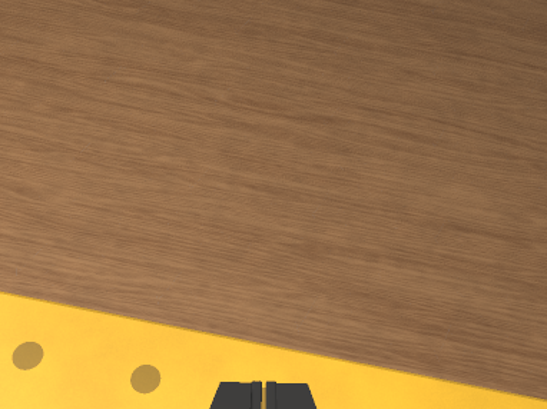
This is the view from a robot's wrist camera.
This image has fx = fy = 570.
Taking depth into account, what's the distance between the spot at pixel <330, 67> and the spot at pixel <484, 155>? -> 0.46 metres.
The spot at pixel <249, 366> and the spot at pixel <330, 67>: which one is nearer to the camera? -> The spot at pixel <249, 366>.
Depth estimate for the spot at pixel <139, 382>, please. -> 0.25 metres.
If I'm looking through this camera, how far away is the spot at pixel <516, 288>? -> 1.23 metres.
